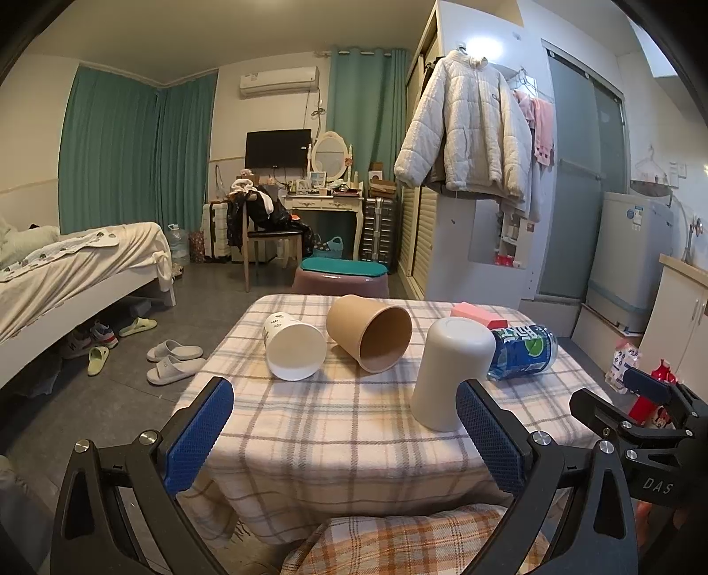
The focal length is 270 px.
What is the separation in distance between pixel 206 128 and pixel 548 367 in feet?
12.150

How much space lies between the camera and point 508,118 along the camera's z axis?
0.852 meters

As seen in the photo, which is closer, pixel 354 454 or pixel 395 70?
pixel 354 454

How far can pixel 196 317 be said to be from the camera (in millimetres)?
1531

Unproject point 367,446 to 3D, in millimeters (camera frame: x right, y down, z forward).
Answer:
(22, 132, 225)

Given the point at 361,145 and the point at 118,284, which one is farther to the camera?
the point at 361,145

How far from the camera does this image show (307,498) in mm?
218

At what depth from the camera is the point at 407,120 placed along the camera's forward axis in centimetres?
225.6

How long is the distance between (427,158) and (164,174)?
3416mm

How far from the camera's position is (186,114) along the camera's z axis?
2.432 meters

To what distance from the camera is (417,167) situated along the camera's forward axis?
3.196 feet

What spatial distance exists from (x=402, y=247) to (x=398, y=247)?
0.052 meters

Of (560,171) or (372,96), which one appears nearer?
(560,171)

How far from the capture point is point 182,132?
2.525 meters

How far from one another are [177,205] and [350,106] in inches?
95.64

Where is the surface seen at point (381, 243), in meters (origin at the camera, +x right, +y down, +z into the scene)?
(0.345, -0.542, 2.444)

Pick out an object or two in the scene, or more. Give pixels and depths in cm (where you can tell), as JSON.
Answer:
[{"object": "checked tablecloth", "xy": [345, 425], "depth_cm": 25.0}, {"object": "white paper cup", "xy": [294, 352], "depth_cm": 30.5}, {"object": "stool", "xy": [341, 277], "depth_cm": 88.1}, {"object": "brown paper cup", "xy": [372, 339], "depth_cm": 38.6}, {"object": "tall white cup", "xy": [452, 376], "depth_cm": 22.1}, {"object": "bed", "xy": [67, 274]}]

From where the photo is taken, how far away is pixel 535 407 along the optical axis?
256 mm
